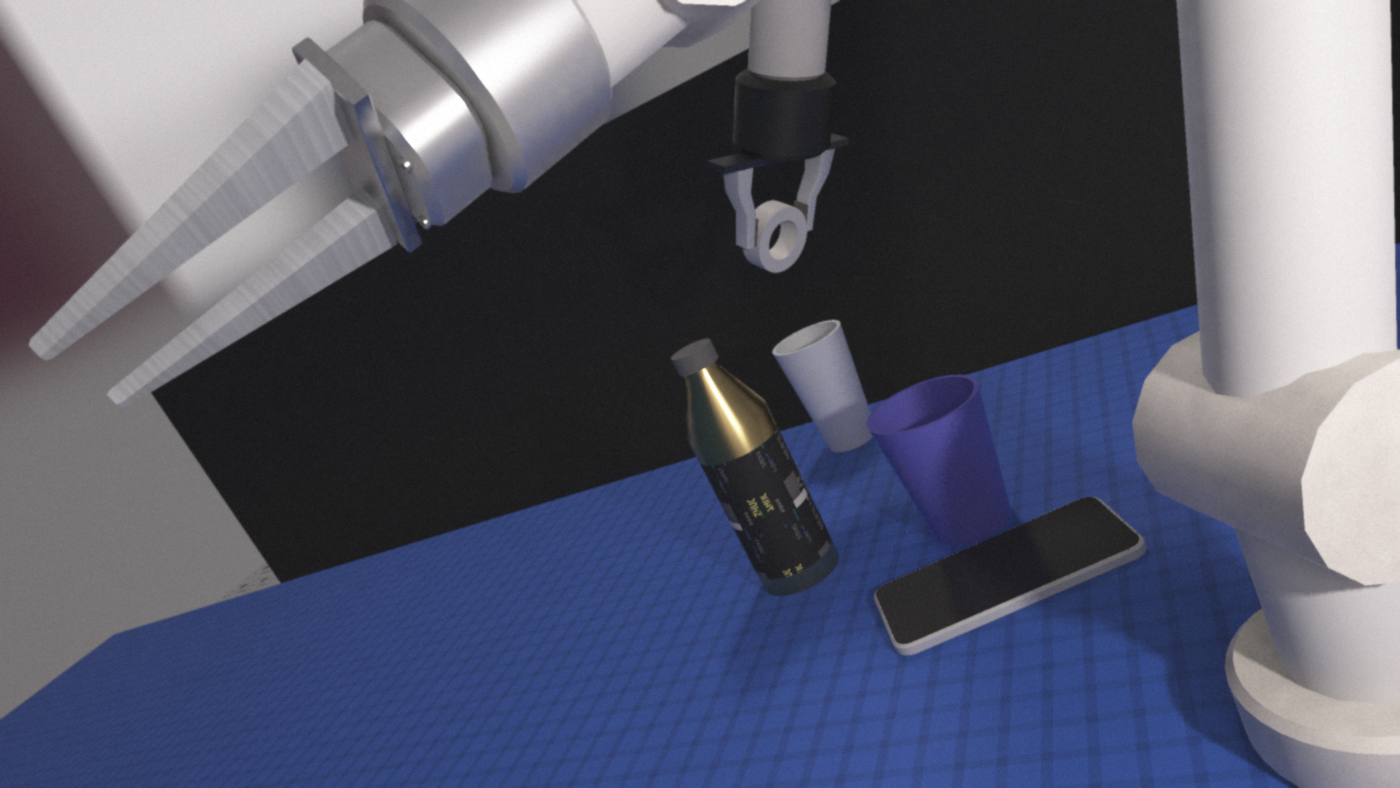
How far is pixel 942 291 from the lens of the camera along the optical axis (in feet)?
3.868

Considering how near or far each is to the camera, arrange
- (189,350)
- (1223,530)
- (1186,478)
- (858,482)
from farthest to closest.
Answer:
(858,482)
(1223,530)
(1186,478)
(189,350)

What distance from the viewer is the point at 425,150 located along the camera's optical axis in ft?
0.869

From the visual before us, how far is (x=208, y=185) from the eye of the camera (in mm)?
238

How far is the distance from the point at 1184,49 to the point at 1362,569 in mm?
179

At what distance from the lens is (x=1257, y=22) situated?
0.285 metres

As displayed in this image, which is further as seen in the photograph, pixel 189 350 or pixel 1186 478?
pixel 1186 478

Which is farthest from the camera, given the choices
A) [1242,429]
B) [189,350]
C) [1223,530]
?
[1223,530]

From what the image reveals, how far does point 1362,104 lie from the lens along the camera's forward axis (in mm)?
283

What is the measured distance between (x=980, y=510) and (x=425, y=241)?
1.029 meters

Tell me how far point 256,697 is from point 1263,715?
0.934m

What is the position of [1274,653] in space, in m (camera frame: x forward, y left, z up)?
(0.380, -0.233, -0.105)

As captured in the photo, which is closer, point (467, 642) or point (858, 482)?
point (858, 482)

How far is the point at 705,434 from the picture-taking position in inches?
25.08

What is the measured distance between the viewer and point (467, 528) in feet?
3.861

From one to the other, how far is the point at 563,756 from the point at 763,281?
76.5 centimetres

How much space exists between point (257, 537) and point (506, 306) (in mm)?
810

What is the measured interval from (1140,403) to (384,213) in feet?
0.948

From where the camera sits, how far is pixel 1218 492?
1.084 feet

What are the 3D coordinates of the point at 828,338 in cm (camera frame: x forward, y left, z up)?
(81.7, -11.2, 4.8)

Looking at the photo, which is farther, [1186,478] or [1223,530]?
[1223,530]

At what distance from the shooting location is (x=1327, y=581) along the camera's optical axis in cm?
32.7

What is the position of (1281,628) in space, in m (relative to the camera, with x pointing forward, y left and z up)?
(0.353, -0.219, -0.088)
